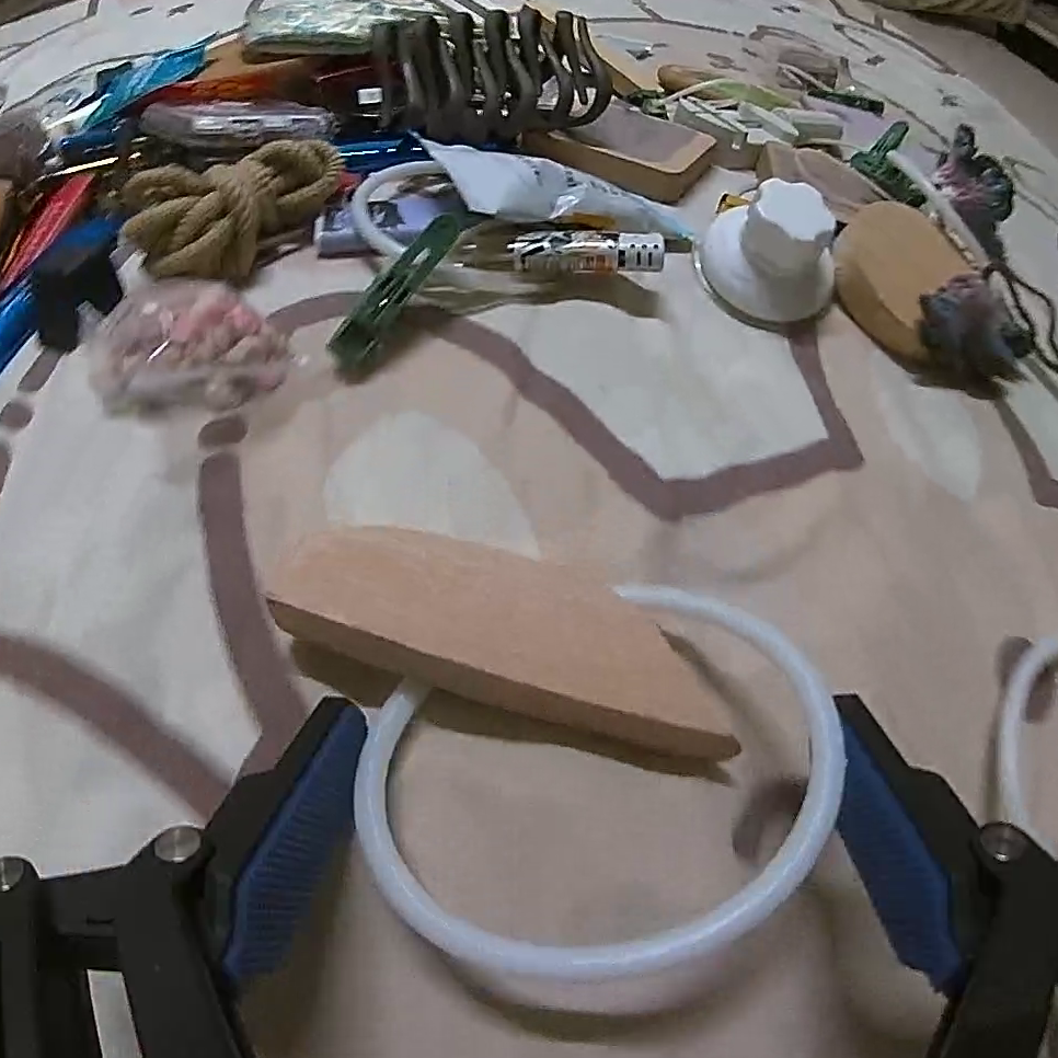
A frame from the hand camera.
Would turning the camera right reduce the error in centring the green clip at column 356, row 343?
No

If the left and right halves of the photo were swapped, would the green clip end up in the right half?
Yes

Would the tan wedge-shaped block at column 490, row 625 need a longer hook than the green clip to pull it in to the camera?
No

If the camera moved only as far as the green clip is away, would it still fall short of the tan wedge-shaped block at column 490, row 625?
No

